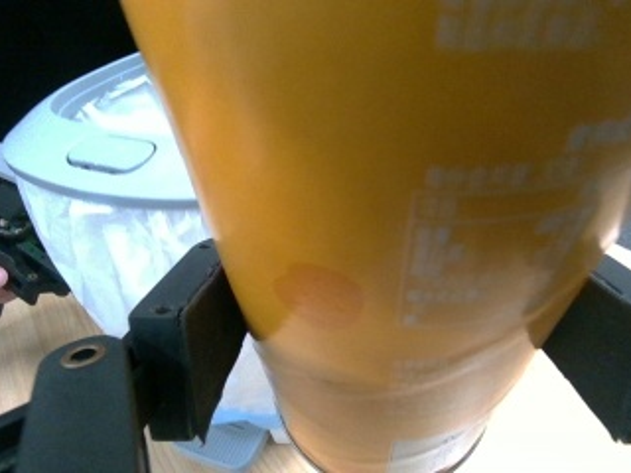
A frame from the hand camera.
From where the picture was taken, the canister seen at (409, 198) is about 45 mm away.
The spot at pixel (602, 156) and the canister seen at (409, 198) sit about 21 mm from each other.
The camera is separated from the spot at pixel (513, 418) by 324 mm.
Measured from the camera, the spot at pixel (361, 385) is 72 mm away.
